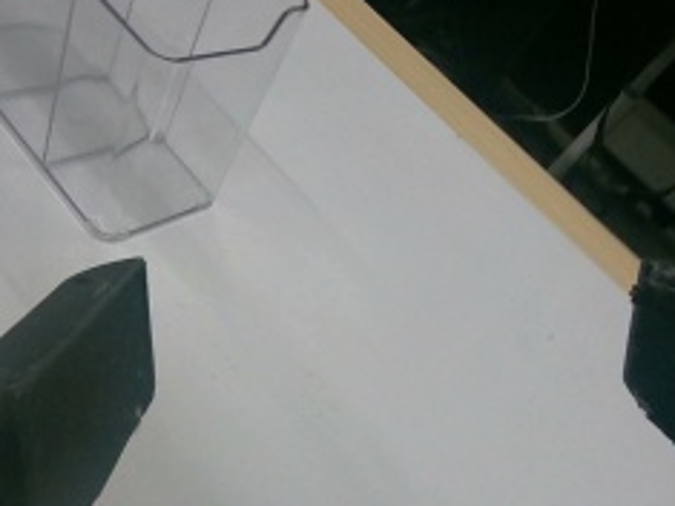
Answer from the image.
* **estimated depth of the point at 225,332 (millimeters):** 236
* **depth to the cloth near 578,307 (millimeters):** no cloth visible
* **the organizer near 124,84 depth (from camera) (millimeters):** 190
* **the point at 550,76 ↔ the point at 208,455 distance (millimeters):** 1795
